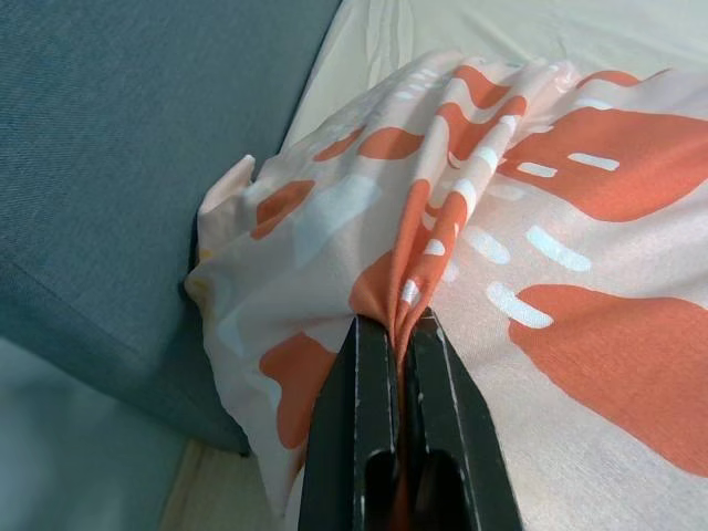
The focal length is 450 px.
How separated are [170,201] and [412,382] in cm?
27.6

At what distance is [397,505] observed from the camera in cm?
7.3

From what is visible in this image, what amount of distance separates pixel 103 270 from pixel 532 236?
0.788 ft

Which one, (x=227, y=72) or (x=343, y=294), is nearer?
(x=343, y=294)

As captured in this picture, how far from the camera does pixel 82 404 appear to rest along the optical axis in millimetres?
385

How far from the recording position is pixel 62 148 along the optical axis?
0.220 metres

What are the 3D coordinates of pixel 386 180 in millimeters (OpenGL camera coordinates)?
(10, 27, -143)

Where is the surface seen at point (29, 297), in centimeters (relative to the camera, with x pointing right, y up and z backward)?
(-16.4, -1.5, -23.0)

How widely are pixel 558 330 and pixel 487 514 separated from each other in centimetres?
6.1

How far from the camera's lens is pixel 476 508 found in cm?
6.2

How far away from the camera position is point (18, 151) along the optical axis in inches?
7.80

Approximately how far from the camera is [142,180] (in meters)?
0.280

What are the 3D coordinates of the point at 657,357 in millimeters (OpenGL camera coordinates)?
(70, -21, -105)

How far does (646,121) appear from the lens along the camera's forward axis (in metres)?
0.166

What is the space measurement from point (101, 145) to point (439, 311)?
0.217 m

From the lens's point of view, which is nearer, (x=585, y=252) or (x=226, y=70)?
(x=585, y=252)

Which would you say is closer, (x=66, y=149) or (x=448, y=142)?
(x=448, y=142)

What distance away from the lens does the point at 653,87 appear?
189 millimetres

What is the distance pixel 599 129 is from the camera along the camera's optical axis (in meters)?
0.166

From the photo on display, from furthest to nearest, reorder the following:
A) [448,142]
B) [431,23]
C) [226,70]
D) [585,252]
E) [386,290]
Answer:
[431,23]
[226,70]
[448,142]
[585,252]
[386,290]

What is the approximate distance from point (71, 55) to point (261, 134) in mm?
238

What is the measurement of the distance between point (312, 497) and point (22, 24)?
224mm

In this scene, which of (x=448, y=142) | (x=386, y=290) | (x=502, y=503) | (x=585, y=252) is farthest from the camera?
(x=448, y=142)
